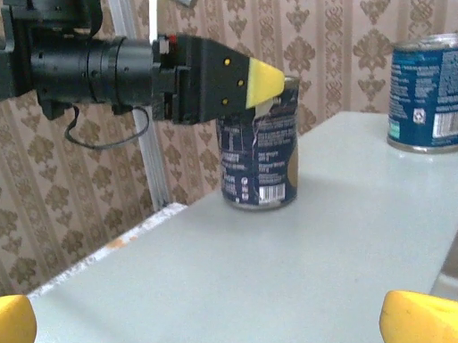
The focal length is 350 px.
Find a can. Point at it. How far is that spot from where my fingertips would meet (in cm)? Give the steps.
Where the fingertips would meet: at (207, 310), depth ≈ 9.3 cm
Can: at (257, 138), depth ≈ 28.4 cm
Ahead = object depth - fingertip depth = 28.4 - 9.3 = 19.1 cm
Right of the fingertips ≈ 4.3 cm
Down from the fingertips ≈ -6.8 cm
Distance = sqrt(ahead^2 + right^2 + down^2) = sqrt(19.1^2 + 4.3^2 + (-6.8)^2) = 20.7 cm
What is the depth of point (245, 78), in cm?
24.3
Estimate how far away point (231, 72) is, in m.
0.24
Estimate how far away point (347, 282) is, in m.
0.22
